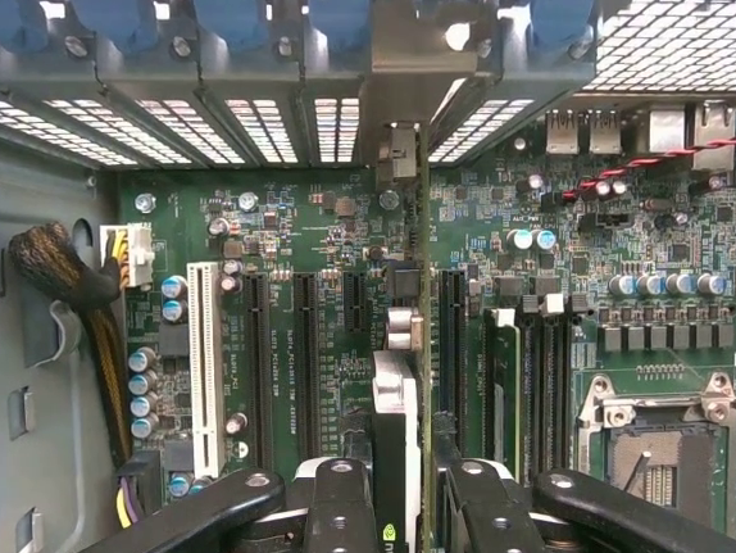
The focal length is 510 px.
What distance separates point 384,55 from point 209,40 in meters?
0.04

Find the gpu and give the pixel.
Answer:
[394,400]

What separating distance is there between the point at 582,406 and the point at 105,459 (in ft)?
0.67

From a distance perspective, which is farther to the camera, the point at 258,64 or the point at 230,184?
the point at 230,184

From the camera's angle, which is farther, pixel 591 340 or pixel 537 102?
pixel 591 340

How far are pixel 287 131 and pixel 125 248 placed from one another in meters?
0.08

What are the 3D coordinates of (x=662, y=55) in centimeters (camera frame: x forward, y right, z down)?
(14.8, 8.7, -6.5)

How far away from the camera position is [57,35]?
97 mm

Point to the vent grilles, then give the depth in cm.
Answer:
(266,125), 13.8 cm

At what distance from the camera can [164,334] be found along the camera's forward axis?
20.5 centimetres

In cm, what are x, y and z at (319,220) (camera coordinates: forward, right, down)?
(21.2, -2.0, -2.4)

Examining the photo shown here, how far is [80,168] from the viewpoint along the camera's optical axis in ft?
0.62

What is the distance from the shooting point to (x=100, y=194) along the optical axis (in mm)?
203

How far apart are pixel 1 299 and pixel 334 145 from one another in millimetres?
109

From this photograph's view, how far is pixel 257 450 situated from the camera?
0.21 m

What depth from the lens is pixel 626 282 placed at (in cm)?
21.6

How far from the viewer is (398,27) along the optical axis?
10.2 cm

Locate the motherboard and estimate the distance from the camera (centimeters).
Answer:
(304, 220), 21.2 centimeters

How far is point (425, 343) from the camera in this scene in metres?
0.17

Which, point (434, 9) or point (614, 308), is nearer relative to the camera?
point (434, 9)
